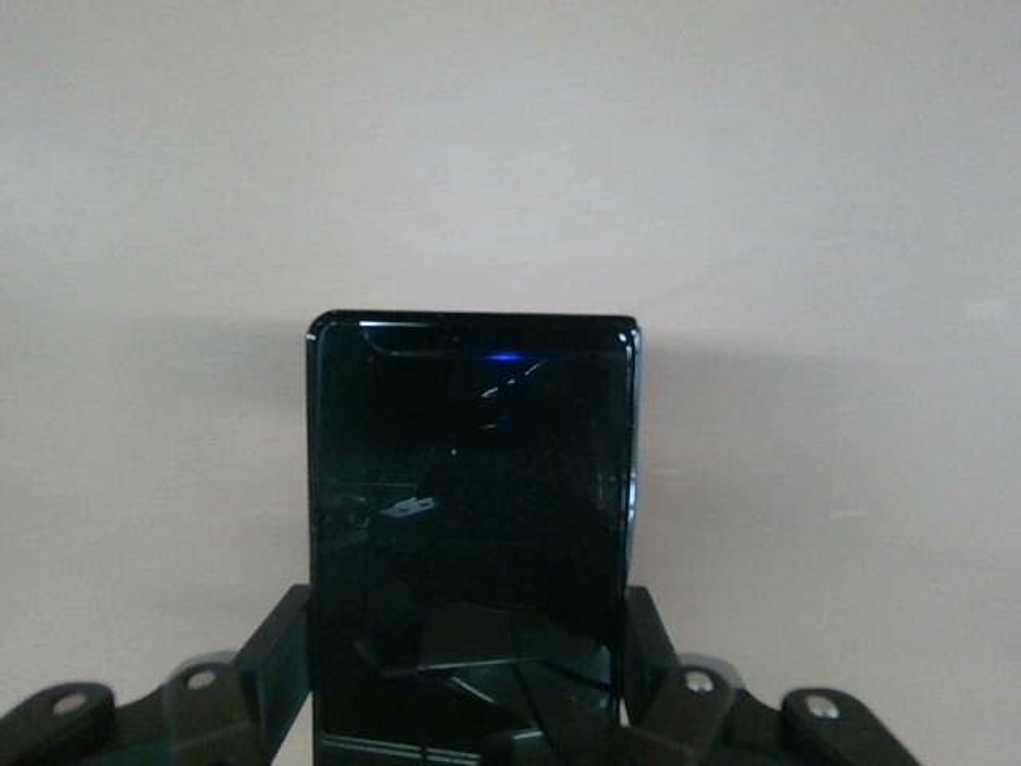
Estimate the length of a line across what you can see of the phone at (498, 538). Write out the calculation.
True span: about 6.8 cm
Edges: (312, 537), (629, 539)
Span in the image = sqrt((629 - 312)^2 + (539 - 537)^2) = 317 px
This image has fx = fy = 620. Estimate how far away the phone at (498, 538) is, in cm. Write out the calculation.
Distance = focal length * true span / span in the image = 620 * 6.8 / 317 = 13.3 cm
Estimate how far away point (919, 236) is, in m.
0.207
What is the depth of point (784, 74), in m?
0.201
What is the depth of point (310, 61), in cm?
20.5
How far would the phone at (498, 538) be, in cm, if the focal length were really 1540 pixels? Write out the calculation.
Distance = focal length * true span / span in the image = 1540 * 6.8 / 317 = 33.0 cm
